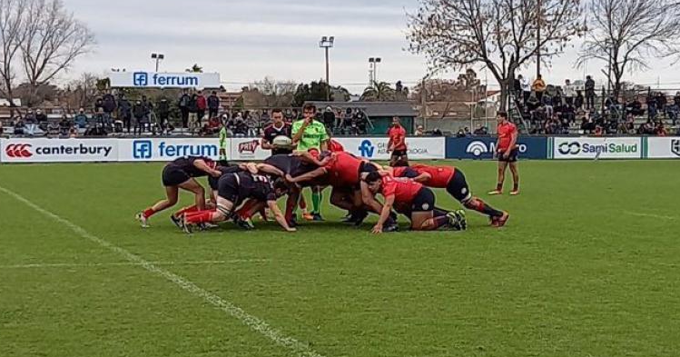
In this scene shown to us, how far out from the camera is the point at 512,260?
38.6 feet

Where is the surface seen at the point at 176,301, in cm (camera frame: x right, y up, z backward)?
(-141, -106, -925)

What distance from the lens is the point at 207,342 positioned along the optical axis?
24.9ft

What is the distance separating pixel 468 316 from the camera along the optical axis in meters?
8.52

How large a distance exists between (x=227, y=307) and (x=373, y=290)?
1.51 meters

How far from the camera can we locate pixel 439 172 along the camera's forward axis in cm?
1486

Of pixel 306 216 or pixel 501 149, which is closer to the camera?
pixel 306 216

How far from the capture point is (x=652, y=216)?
17.1m

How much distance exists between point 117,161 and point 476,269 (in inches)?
1118

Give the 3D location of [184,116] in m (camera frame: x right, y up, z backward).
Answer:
(-6.09, 2.42, -41.98)

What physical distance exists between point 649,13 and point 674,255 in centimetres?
4831

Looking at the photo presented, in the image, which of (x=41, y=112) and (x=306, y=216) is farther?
(x=41, y=112)

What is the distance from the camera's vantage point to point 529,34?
5902 cm

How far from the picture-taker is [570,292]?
31.9ft

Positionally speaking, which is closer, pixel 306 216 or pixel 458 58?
pixel 306 216

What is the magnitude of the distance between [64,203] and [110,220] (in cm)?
341

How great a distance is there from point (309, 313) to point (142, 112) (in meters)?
34.7

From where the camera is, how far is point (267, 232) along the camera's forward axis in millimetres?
14399

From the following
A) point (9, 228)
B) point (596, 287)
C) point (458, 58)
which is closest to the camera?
point (596, 287)

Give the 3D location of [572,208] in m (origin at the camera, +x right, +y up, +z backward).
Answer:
(4.06, -0.52, -18.74)

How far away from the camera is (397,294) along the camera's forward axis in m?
9.54

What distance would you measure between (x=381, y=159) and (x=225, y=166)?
23.4 metres

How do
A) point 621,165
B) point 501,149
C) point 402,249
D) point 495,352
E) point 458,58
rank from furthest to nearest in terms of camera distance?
point 458,58
point 621,165
point 501,149
point 402,249
point 495,352
